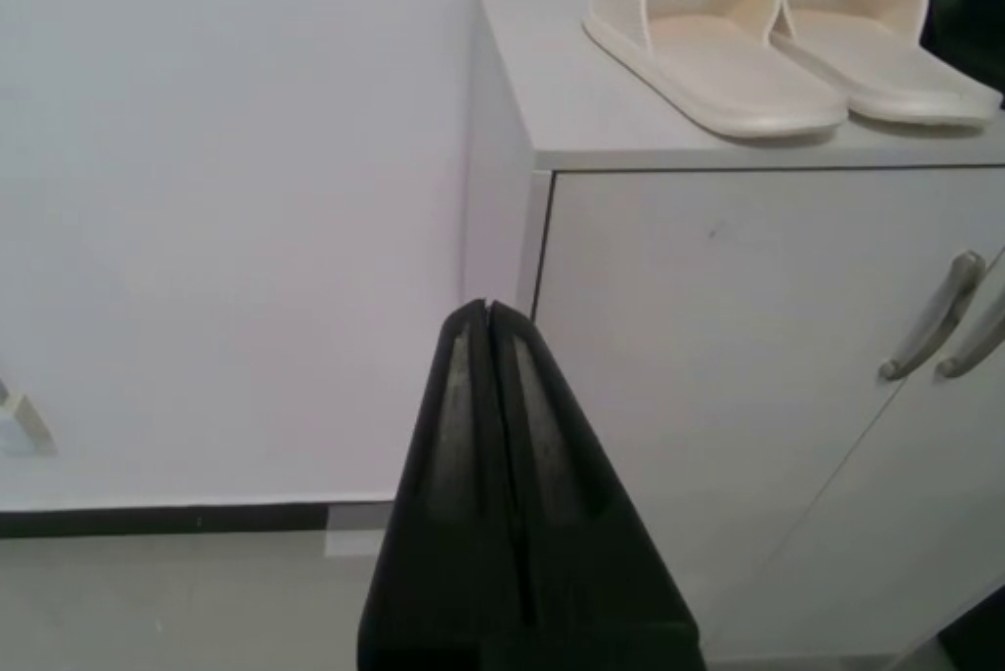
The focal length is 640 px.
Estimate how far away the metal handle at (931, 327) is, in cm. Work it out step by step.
Real size ~ 7.6 cm
Edge pixels: (896, 380), (981, 256)
Size in pixels = sqrt((981 - 896)**2 + (380 - 256)**2) = 150 px
Distance from the camera = focal length * real size / size in pixels = 640 * 7.6 / 150 = 32.4 cm
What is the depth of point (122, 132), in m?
0.49
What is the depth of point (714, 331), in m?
0.32
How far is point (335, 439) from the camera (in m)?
0.73
